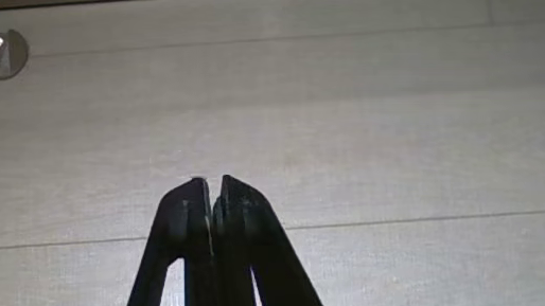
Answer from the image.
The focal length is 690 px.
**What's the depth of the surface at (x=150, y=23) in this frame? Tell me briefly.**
The surface at (x=150, y=23) sits 71.2 cm from the camera.

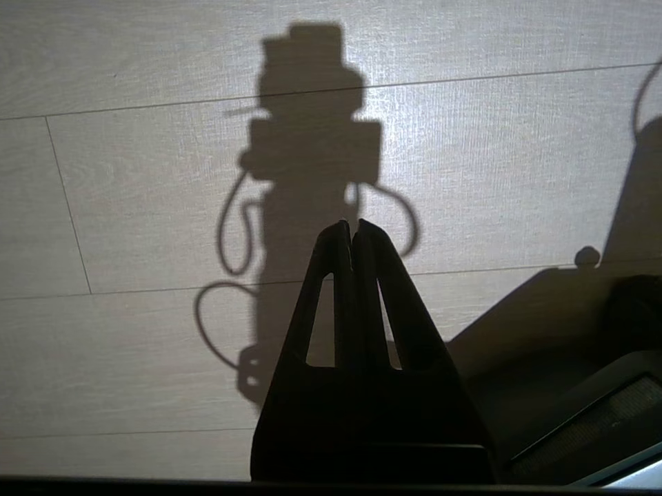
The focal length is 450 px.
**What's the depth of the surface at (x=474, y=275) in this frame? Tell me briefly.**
The surface at (x=474, y=275) sits 49.9 cm from the camera.

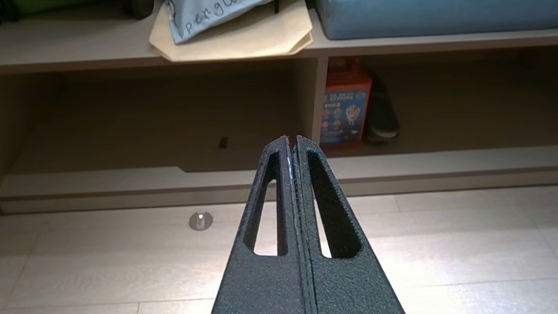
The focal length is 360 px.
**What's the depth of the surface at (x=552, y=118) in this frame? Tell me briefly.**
The surface at (x=552, y=118) sits 106.4 cm from the camera.

